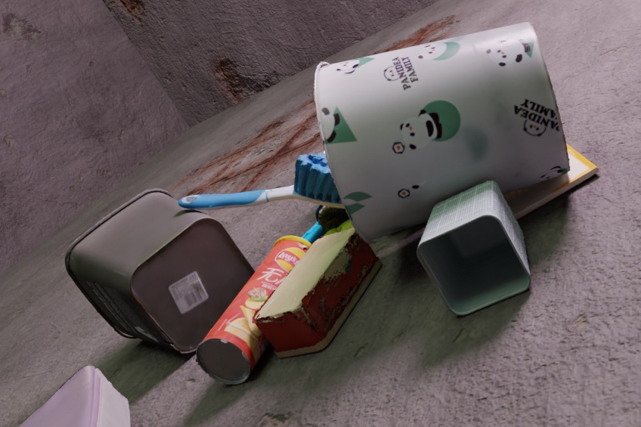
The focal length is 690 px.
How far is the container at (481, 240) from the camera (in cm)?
71.9
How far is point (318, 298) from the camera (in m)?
0.807
